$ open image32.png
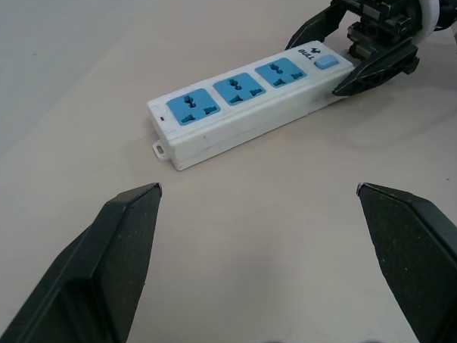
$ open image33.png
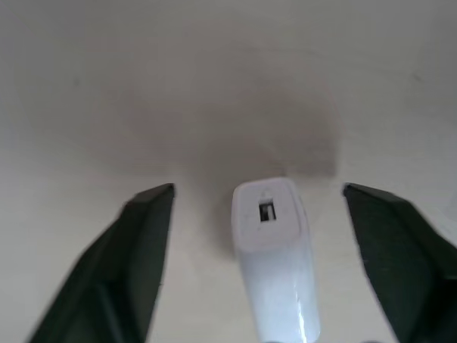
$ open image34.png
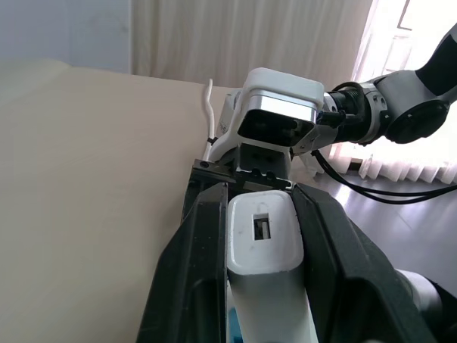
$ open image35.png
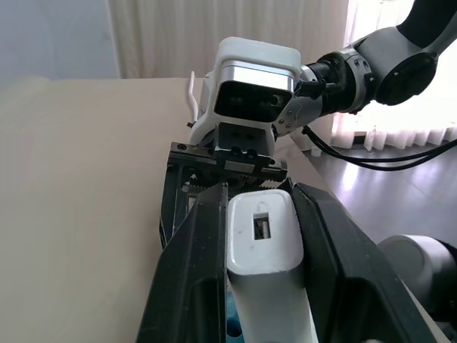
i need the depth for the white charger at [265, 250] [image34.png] 3.1 inches
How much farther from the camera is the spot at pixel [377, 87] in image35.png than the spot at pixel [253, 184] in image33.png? 7.5 inches
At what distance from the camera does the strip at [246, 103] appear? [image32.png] 9.0 inches
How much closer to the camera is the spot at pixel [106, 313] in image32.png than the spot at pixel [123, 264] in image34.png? 5.3 inches
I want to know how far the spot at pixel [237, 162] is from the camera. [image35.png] 7.0 inches
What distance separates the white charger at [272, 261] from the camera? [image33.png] 3.3 inches
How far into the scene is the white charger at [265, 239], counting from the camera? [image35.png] 3.1 inches
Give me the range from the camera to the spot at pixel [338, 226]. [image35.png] 2.7 inches
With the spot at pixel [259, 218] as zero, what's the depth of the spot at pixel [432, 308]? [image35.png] 9.8 inches
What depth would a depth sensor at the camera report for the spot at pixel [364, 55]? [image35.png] 11.4 inches
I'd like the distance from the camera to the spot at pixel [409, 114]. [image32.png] 10.2 inches
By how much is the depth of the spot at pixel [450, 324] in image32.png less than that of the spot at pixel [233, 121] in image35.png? 5.2 inches
